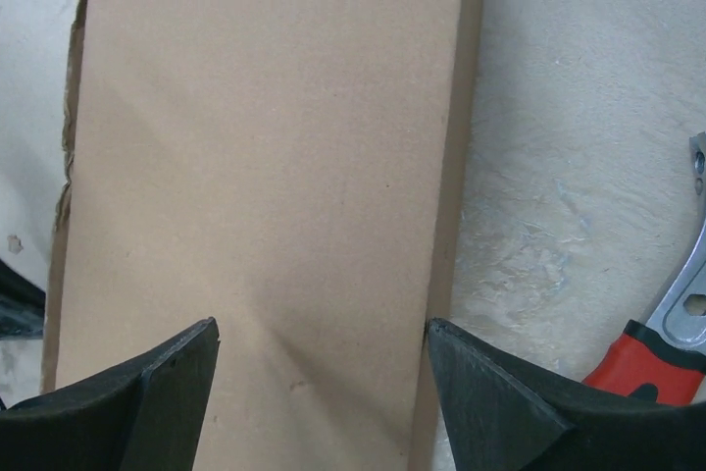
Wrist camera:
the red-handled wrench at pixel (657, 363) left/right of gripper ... right
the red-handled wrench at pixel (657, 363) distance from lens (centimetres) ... 15.9
